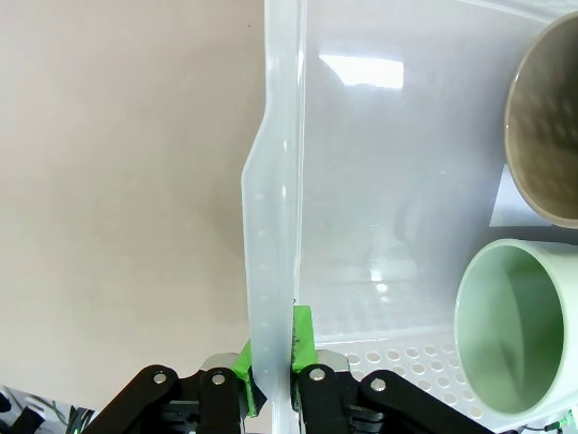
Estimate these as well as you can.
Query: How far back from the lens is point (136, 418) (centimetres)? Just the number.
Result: 8.2
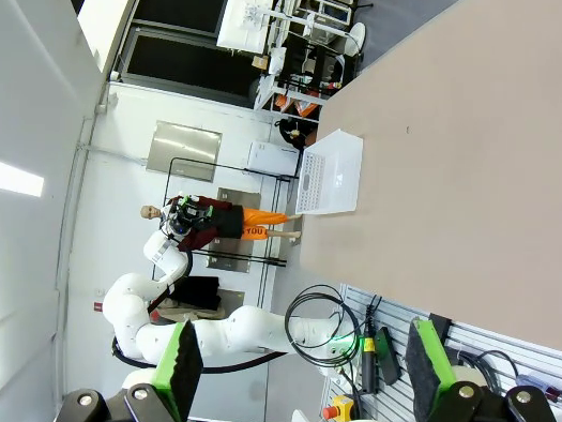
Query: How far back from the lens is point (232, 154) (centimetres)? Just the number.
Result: 448.3
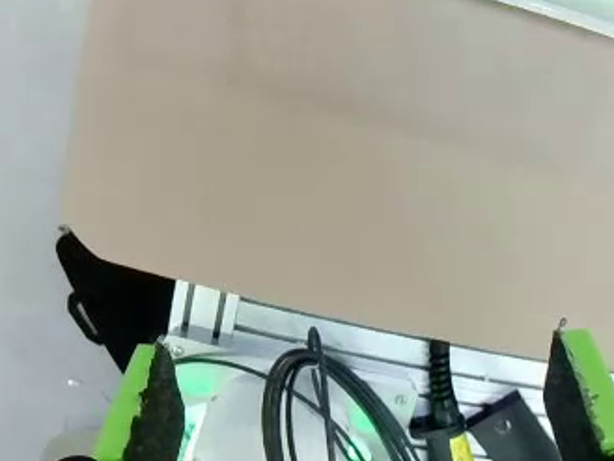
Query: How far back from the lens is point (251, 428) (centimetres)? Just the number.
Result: 56.3
